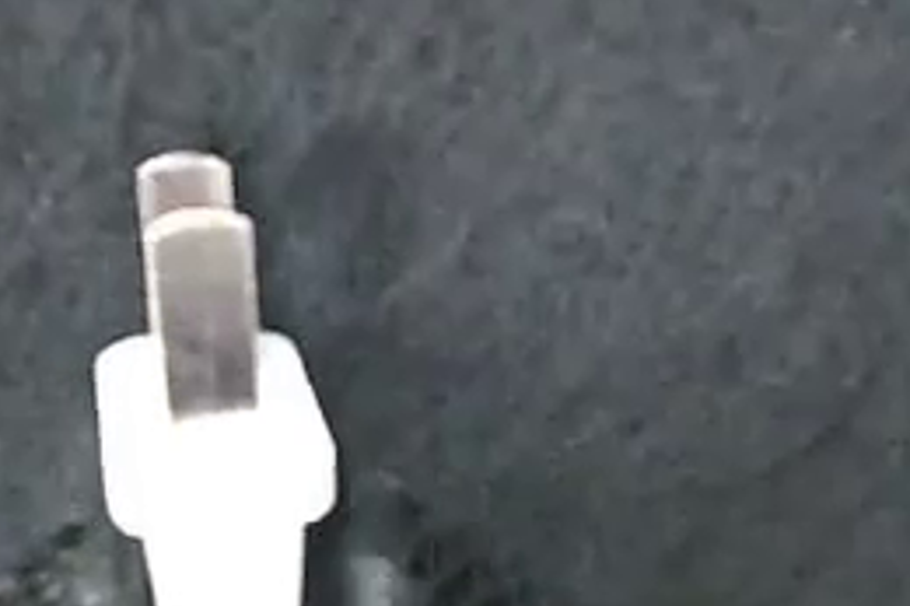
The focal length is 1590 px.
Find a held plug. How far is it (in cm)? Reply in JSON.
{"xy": [211, 464], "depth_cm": 10.4}
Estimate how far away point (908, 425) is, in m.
0.121
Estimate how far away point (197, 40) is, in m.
0.110
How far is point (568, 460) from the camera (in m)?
0.121
